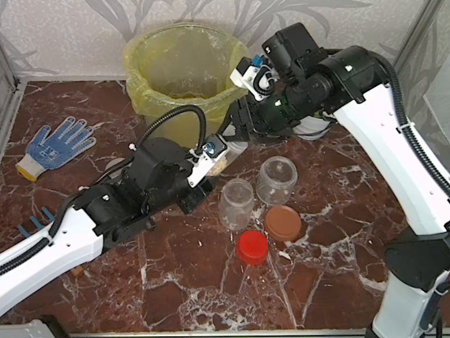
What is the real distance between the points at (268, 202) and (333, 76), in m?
0.541
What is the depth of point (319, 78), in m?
0.496
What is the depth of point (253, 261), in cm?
87.4
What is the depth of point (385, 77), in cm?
49.8
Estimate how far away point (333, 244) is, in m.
0.908
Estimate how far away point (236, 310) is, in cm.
81.9
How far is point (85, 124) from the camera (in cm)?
112.4
